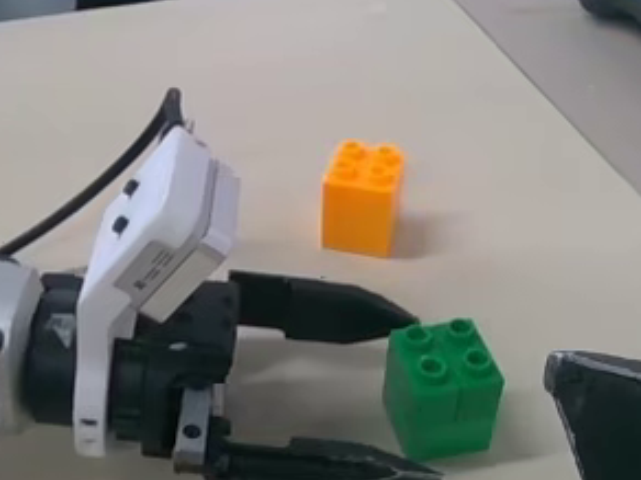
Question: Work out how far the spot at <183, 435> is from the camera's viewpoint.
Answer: It's about 0.253 metres away.

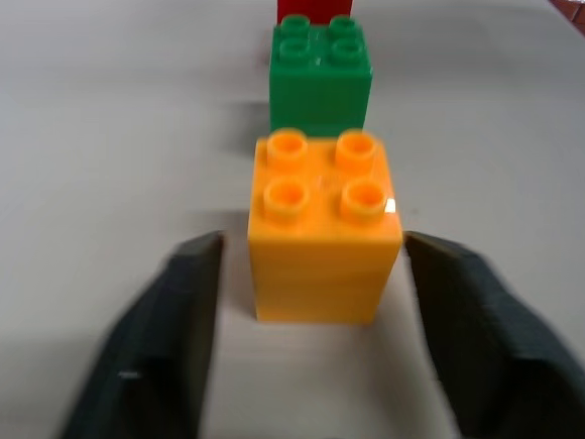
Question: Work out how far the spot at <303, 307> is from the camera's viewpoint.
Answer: It's about 0.099 metres away.

